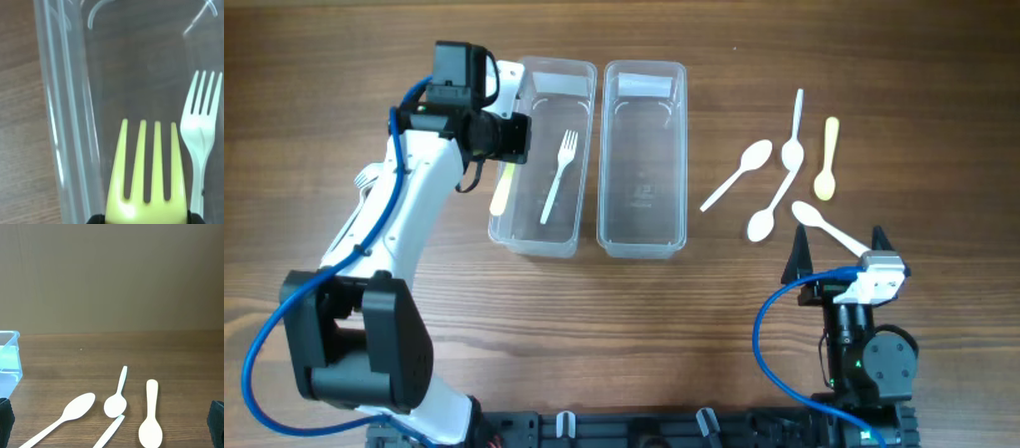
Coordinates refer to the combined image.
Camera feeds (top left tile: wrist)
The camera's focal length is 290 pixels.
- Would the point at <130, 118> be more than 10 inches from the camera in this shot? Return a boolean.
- false
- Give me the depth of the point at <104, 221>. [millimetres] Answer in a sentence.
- In this image, the depth of the point at <104, 221> is roughly 87 millimetres.
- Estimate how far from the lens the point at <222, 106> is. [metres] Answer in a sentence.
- From where the picture was taken, the point at <222, 106> is about 0.218 metres away.
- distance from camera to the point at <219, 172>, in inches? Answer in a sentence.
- The distance from the camera to the point at <219, 172> is 8.4 inches.
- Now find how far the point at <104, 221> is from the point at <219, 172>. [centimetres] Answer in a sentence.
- Between the point at <219, 172> and the point at <104, 221>, the distance is 15.3 centimetres.
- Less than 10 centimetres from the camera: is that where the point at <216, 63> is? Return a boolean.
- false
